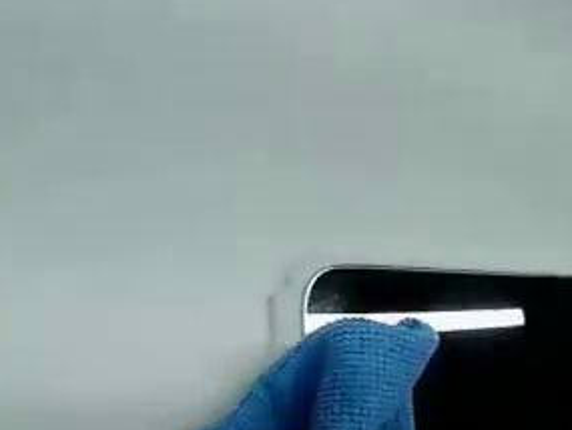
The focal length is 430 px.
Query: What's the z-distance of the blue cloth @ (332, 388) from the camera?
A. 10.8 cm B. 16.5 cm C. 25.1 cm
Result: A. 10.8 cm
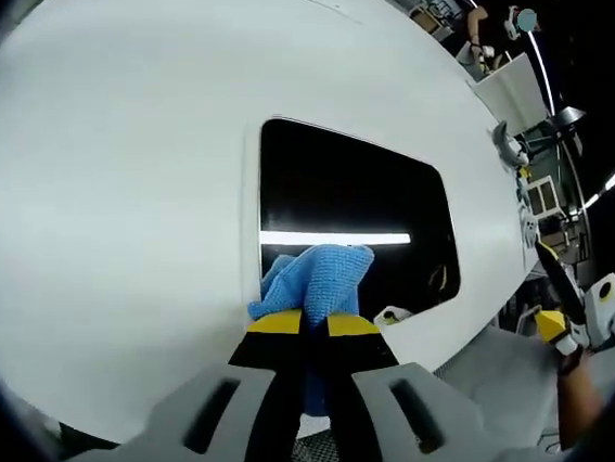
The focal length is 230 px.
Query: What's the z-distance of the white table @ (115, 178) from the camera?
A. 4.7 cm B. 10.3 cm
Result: B. 10.3 cm
